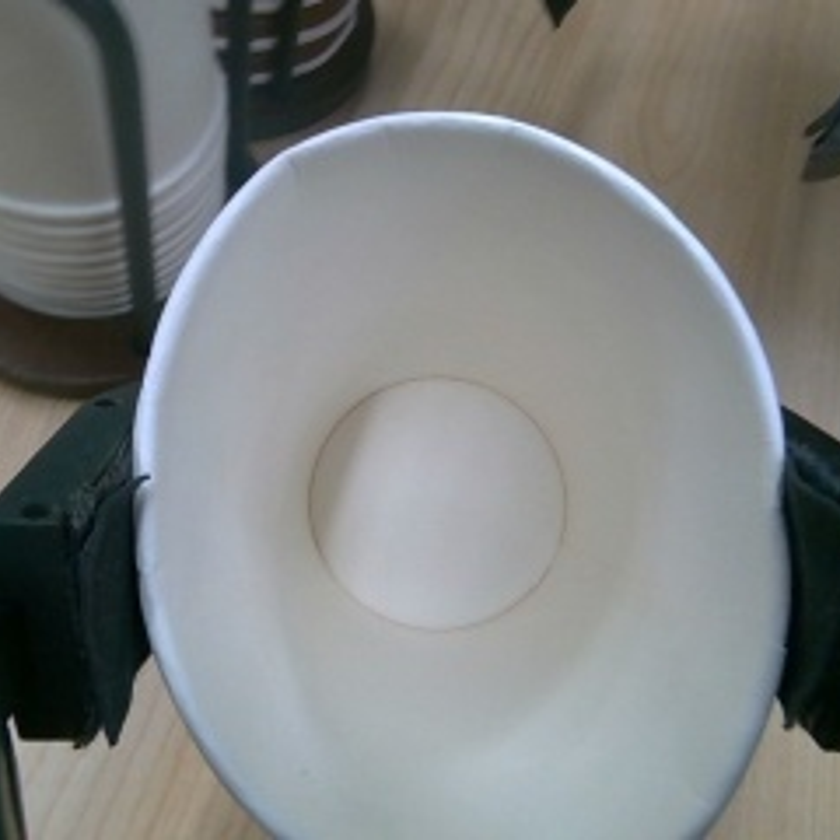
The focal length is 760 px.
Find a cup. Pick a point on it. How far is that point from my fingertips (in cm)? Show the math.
Where the fingertips would meet: at (411, 470), depth ≈ 11.4 cm
Cup: at (446, 488), depth ≈ 12.5 cm
Forward = object depth − fingertip depth = 12.5 − 11.4 = 1.1 cm
Right of the fingertips ≈ 0.7 cm
Down from the fingertips ≈ 0.4 cm
Distance = √(forward² + right² + down²) = √(1.1² + 0.7² + 0.4²) = 1.4 cm
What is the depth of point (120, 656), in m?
0.08
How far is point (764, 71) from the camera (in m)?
0.31
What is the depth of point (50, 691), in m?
0.07
